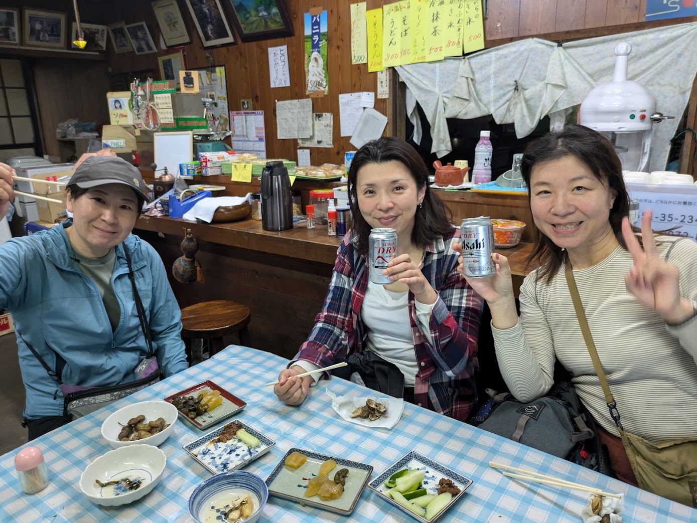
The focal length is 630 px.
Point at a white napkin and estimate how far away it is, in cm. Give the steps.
Position in the image: (360, 401)
Edges: (331, 403), (401, 414)
Apparent size = √((401 − 331)² + (414 − 403)²) = 71 px
Physical size ≈ 13.6 cm
Distance from the camera = focal length × physical size ÷ apparent size = 630 × 13.6 ÷ 71 = 120.7 cm
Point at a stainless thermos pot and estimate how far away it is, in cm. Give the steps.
Position in the image: (276, 198)
Edges: (274, 161), (277, 230)
Apparent size = √((277 − 274)² + (230 − 161)²) = 69 px
Physical size ≈ 24.1 cm
Distance from the camera = focal length × physical size ÷ apparent size = 630 × 24.1 ÷ 69 = 220.0 cm
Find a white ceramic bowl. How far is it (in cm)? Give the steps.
Position in the image: (120, 469)
Edges: (82, 491), (165, 457)
Apparent size = √((165 − 82)² + (491 − 457)²) = 90 px
Physical size ≈ 15.1 cm
Distance from the camera = focal length × physical size ÷ apparent size = 630 × 15.1 ÷ 90 = 105.7 cm
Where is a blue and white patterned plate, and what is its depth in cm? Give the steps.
Position in the image: (311, 469)
Edges: (266, 479), (365, 483)
Apparent size = √((365 − 266)² + (483 − 479)²) = 99 px
Physical size ≈ 16.1 cm
Distance from the camera = focal length × physical size ÷ apparent size = 630 × 16.1 ÷ 99 = 102.5 cm
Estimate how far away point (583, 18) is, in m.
2.060
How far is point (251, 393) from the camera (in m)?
1.313
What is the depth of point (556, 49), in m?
2.117
